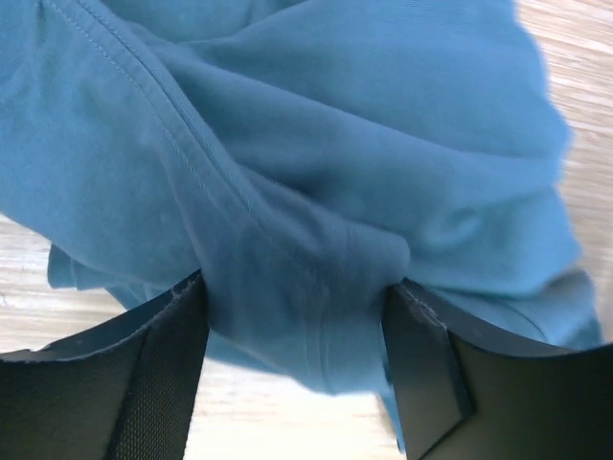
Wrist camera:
Any idea how far the spot at (105, 78) is from the spot at (513, 149)? Use cm. No need to be exact. Answer in JSON.
Answer:
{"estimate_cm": 16}
Any idea how far the spot at (535, 218) is from the spot at (419, 269)? Use cm. No need to be exact. Answer in JSON.
Answer:
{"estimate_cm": 6}
Any idea how far the spot at (93, 317) is from the spot at (42, 166)? Use cm. No need to be exact. Answer in JSON.
Answer:
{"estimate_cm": 8}
i need the depth for the spot at (105, 78)
Use cm. No need to be exact. Answer in JSON.
Answer:
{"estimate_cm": 13}
